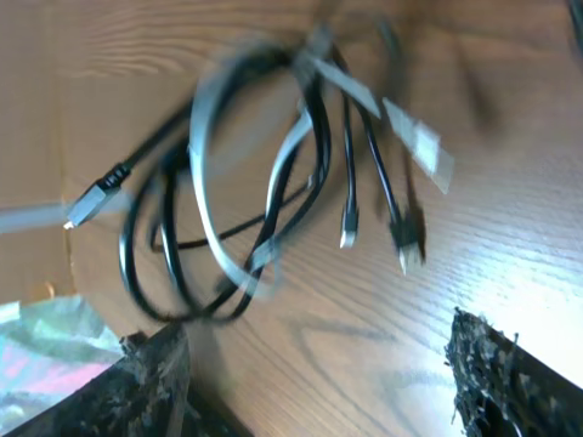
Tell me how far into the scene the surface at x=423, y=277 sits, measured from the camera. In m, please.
0.245

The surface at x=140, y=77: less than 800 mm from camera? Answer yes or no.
yes

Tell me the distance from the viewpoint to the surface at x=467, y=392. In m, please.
0.079

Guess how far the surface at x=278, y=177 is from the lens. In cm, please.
32.9

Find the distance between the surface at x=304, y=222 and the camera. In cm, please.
31.7

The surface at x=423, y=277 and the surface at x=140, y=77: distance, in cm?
43.0

